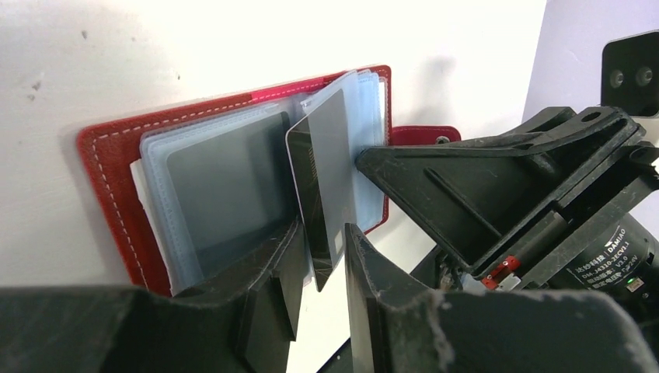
Point (246,104) closer than 5.3 cm to the lens? Write 1 for yes and 0 for no.
0
point (475,90) further than 20 cm from cam
Write 1 for yes and 0 for no.
1
Where along the depth axis is point (514,283), counting from the camera in cm? No need to be exact. Digits only.
16
Tell me how far into the scene point (114,200) sits, measured from the camera. I need it in cm. No need to be exact. Digits only.
10
